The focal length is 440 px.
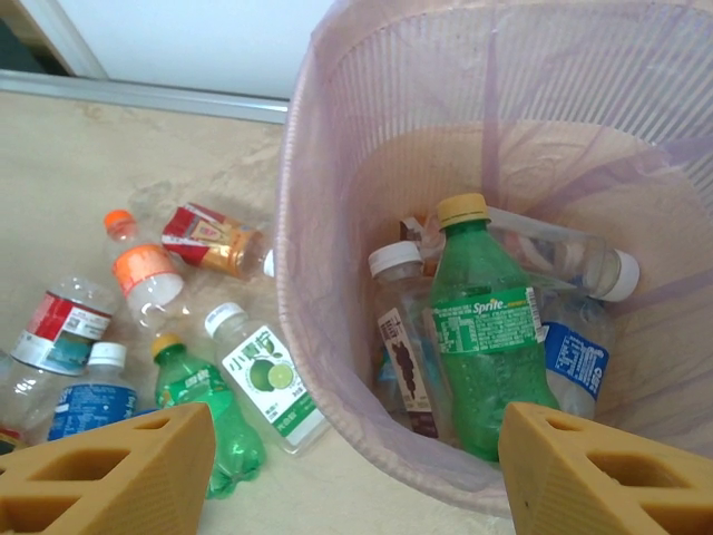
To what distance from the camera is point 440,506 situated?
379mm

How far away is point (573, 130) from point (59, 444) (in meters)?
0.335

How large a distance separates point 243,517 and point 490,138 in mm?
379

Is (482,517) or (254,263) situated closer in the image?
(482,517)

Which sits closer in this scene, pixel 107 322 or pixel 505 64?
pixel 505 64

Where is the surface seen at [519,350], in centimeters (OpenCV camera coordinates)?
(9.1, 4.7, 24.0)

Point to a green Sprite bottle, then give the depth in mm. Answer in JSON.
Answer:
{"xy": [490, 336], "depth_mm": 240}

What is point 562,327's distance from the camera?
0.326 metres

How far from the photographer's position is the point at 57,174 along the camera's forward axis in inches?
22.54

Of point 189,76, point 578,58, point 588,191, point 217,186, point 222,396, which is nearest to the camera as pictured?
point 578,58

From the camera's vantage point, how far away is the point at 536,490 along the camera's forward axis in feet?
0.254

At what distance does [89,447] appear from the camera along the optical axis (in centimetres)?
7.2

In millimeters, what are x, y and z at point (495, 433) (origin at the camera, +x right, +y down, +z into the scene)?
(78, 93, 241)

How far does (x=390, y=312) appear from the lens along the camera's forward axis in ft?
1.065

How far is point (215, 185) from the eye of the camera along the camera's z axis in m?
0.549

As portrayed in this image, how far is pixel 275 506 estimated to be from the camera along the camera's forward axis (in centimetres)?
38.7

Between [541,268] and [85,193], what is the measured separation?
1.781ft

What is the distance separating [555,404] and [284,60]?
563mm
